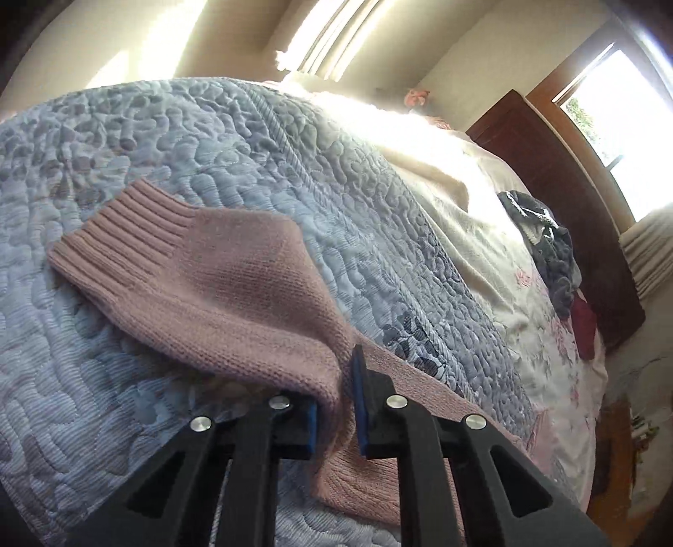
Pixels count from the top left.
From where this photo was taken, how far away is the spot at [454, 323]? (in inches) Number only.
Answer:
11.3
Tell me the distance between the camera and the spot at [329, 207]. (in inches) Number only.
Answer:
9.9
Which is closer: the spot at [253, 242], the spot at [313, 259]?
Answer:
spot at [253, 242]
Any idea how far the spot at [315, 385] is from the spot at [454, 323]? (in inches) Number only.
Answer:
9.9
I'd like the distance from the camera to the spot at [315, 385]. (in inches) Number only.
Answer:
3.4
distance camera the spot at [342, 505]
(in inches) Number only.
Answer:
4.6
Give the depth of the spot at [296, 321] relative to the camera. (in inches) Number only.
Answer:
4.6
